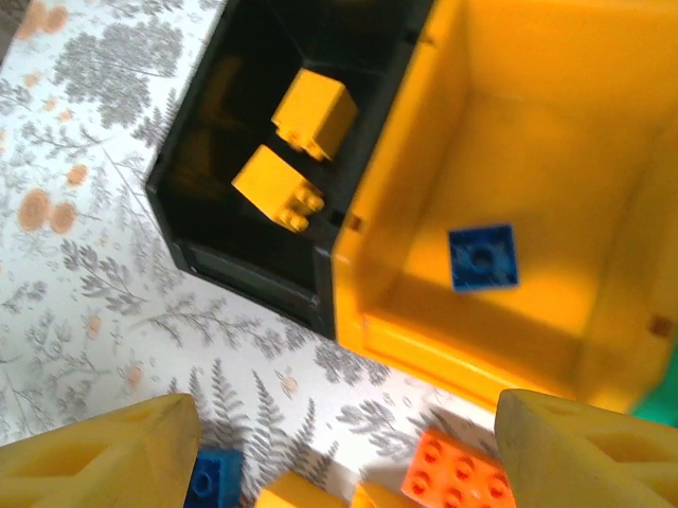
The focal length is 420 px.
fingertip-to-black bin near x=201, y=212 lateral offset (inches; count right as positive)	-3.4
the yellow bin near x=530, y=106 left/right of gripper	right
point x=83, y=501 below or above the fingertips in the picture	below
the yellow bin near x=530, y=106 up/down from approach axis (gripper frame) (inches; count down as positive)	-1.9
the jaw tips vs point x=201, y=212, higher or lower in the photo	lower
